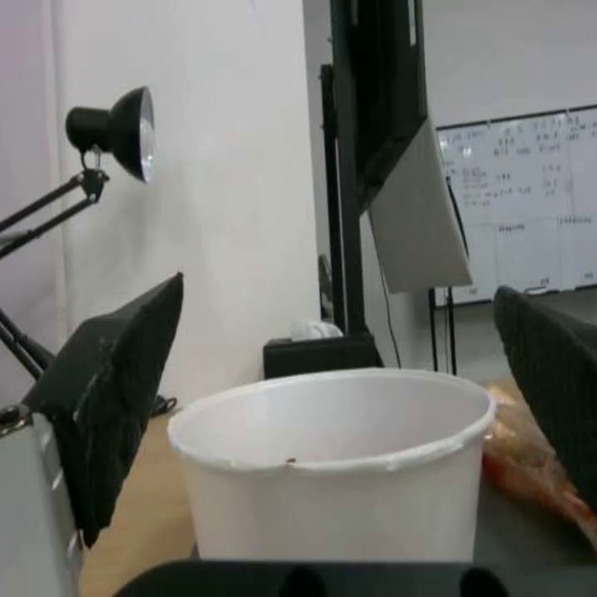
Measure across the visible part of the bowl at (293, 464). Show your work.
Physical size ≈ 18.1 cm
Opposite edges: (185, 464), (480, 464)
Size in pixels = 480 − 185 = 295 px
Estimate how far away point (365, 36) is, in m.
0.95
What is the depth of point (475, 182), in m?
2.83
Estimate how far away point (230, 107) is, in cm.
84.7
